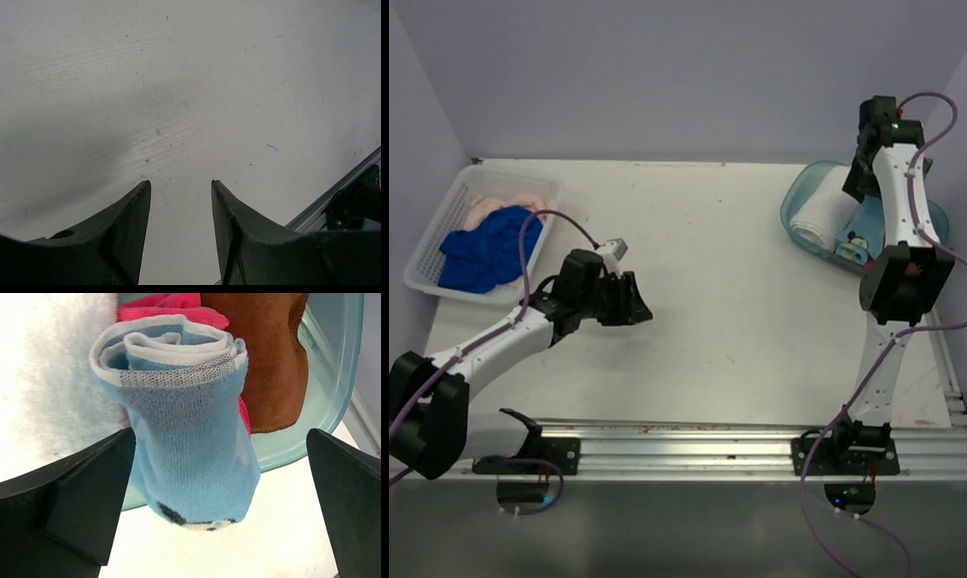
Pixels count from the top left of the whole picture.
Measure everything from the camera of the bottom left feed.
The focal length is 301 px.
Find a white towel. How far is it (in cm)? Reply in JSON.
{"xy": [35, 327], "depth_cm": 16.7}
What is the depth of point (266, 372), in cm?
25.9
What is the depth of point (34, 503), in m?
0.070
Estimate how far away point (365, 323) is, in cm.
31.1
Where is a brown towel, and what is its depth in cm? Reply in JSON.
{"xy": [267, 327], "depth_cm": 23.9}
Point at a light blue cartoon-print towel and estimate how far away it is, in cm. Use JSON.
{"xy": [180, 427], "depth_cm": 15.2}
